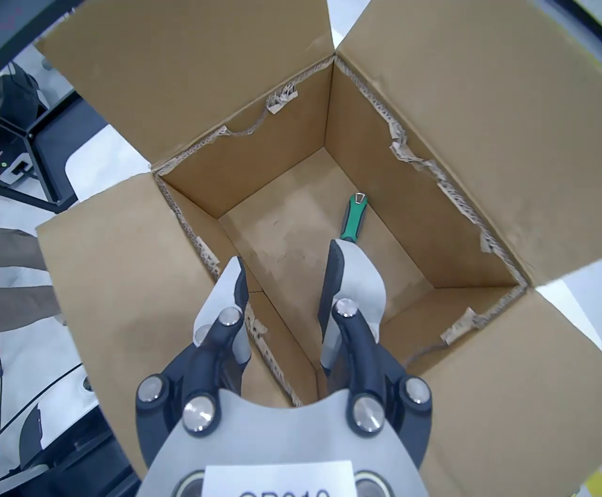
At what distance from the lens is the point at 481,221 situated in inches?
7.67

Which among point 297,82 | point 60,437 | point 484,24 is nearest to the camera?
point 484,24

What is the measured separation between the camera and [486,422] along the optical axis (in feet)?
0.547

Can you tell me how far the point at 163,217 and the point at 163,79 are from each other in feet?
0.387

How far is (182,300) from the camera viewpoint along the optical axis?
0.197m

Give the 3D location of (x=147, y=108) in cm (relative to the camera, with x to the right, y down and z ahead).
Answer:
(-13.0, -12.2, 18.6)

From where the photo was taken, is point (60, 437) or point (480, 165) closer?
point (480, 165)

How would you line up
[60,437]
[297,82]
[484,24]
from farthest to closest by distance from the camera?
1. [60,437]
2. [297,82]
3. [484,24]

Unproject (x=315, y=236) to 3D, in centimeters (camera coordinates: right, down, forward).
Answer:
(2.6, -2.1, 35.9)

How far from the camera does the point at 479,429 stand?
0.167 meters

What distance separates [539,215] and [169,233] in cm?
31.1

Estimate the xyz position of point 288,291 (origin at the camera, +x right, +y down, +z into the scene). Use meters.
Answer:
(-0.016, 0.063, 0.351)

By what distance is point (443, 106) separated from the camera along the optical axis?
0.601 feet

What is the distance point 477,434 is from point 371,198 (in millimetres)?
278

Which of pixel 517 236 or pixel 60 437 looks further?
pixel 60 437

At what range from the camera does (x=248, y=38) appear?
18.7 cm

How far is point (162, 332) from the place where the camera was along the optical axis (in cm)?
18.8

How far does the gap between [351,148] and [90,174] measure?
458 mm

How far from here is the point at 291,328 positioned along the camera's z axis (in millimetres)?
345

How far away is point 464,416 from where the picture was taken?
0.171 m

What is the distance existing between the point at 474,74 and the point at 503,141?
57mm

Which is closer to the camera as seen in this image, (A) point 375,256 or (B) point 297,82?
(B) point 297,82

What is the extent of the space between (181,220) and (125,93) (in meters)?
0.113
